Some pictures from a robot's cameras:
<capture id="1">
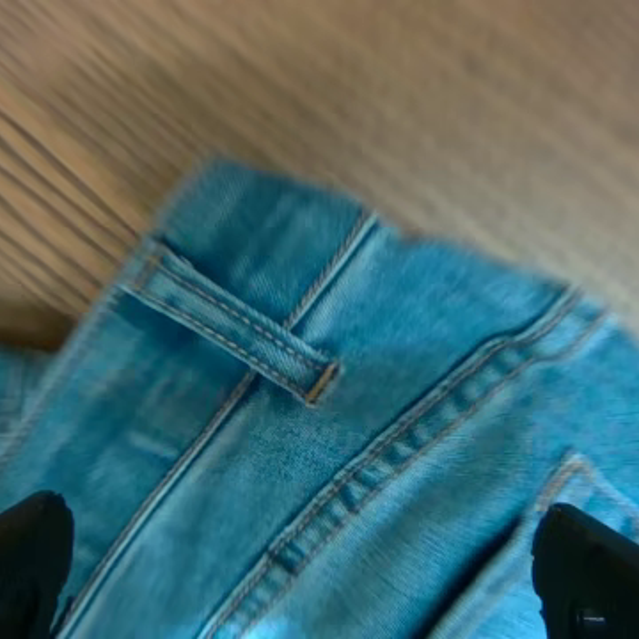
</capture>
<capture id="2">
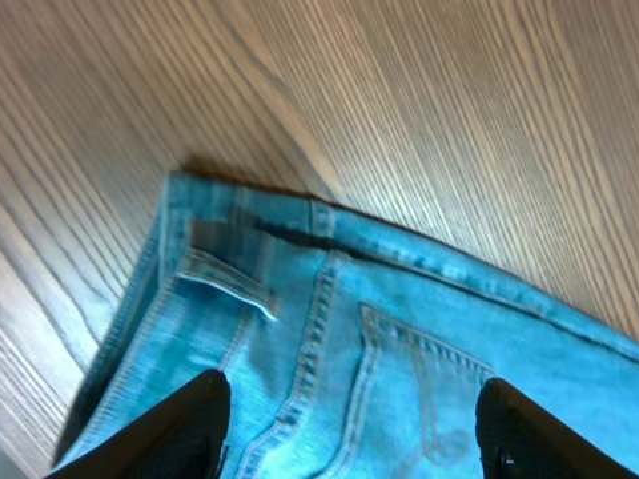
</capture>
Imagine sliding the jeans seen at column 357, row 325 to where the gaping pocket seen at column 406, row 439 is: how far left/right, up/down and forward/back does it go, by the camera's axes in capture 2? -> 3.4 centimetres right, 8.3 centimetres down, 1.8 centimetres forward.
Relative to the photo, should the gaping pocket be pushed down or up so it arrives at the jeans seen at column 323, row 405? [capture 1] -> Up.
